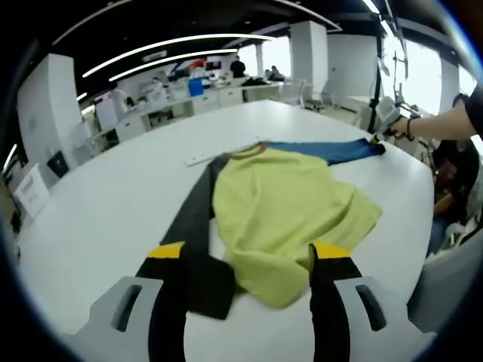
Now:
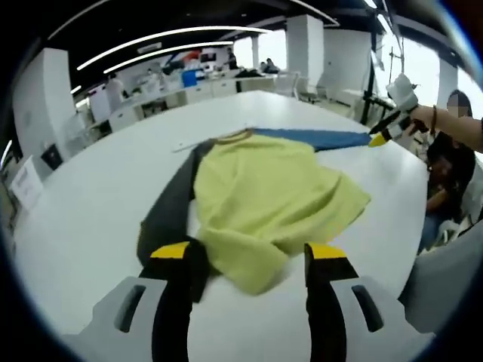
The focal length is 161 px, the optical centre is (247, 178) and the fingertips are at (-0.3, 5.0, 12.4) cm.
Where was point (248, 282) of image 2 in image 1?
[272, 298]
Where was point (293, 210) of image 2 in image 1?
[312, 227]
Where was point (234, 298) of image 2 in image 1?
[258, 313]
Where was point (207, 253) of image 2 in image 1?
[235, 275]
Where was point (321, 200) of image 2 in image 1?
[337, 216]
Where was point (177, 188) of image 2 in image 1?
[196, 205]
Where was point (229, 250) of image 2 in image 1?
[255, 270]
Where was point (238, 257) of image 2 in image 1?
[263, 276]
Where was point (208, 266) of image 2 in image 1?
[234, 285]
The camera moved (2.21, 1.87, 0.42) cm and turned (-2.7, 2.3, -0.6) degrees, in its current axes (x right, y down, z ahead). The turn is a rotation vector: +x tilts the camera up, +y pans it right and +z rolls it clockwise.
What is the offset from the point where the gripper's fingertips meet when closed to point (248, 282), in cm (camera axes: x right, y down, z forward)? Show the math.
In image 1: (272, 298)
Lens distortion: too large to triangulate
Estimated depth: about 15.6 cm
Right of the camera: about 0.2 cm
Down from the camera: about 11.9 cm
Offset = (right, down, depth) - fingertips = (0.2, 11.9, 15.6) - (-0.3, 5.0, 12.4) = (0.5, 6.9, 3.2) cm
Between the fingers? no
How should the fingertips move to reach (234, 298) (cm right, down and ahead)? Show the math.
In image 1: (258, 313)
Lens distortion: too large to triangulate
Estimated depth: about 14.6 cm
Right of the camera: about -1.5 cm
Down from the camera: about 13.8 cm
Offset = (right, down, depth) - fingertips = (-1.5, 13.8, 14.6) - (-0.3, 5.0, 12.4) = (-1.2, 8.8, 2.2) cm
Between the fingers? no
